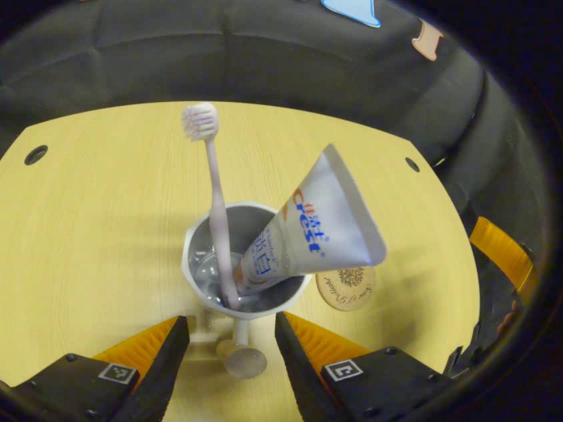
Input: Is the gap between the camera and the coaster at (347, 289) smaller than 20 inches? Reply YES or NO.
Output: YES
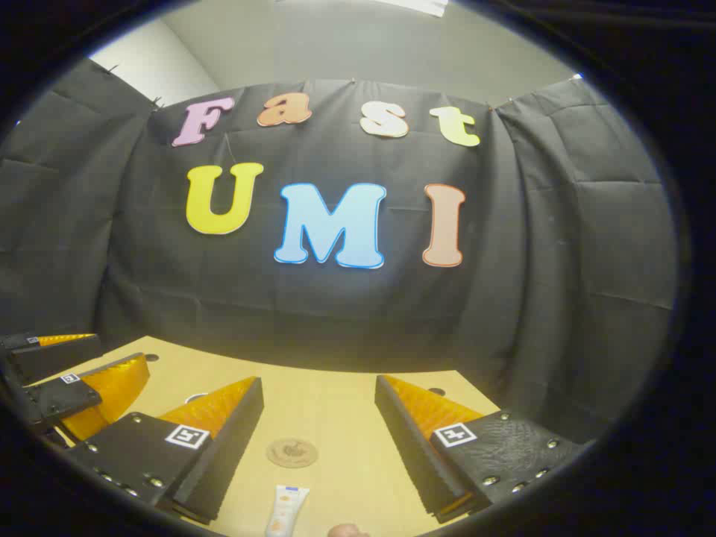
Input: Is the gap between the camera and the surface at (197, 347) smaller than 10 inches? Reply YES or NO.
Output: NO
